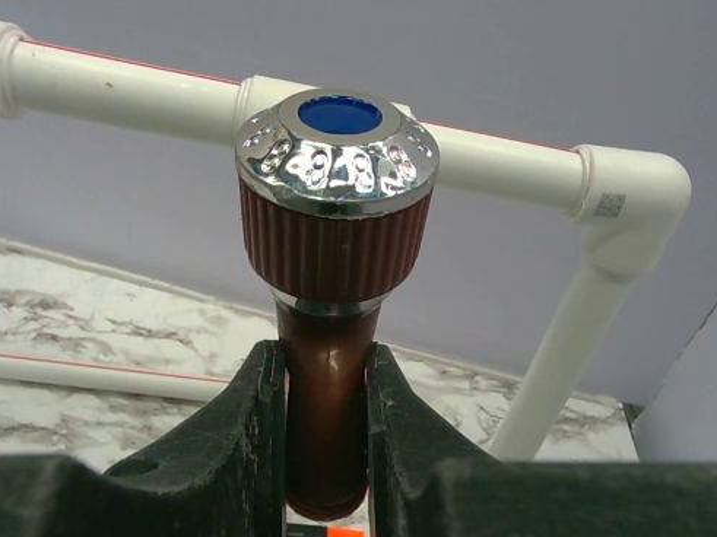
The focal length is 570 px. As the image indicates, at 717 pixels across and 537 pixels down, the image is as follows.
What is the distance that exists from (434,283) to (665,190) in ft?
1.45

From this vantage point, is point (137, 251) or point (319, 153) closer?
point (319, 153)

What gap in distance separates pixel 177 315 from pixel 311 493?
590 mm

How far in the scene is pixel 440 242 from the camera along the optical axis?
2.099 ft

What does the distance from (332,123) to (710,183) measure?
0.58 metres

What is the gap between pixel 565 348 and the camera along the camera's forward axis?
0.29m

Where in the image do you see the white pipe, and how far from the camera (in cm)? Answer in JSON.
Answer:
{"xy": [127, 76], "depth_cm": 21.1}

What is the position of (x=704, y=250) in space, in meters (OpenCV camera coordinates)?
(0.365, -0.019, 0.602)

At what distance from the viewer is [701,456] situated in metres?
0.59

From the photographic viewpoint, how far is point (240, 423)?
0.09m

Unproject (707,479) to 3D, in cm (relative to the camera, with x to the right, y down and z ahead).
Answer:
(2.0, 1.2, 3.3)

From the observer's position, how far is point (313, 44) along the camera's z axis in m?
0.54

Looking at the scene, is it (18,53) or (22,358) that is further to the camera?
(22,358)

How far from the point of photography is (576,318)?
0.924 feet

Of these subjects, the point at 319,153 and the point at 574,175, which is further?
the point at 574,175

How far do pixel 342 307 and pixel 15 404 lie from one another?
0.54 meters

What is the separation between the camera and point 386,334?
2.351 ft

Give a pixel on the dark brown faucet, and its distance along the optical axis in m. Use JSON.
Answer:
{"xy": [324, 412], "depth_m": 0.120}

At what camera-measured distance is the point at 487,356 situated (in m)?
0.71
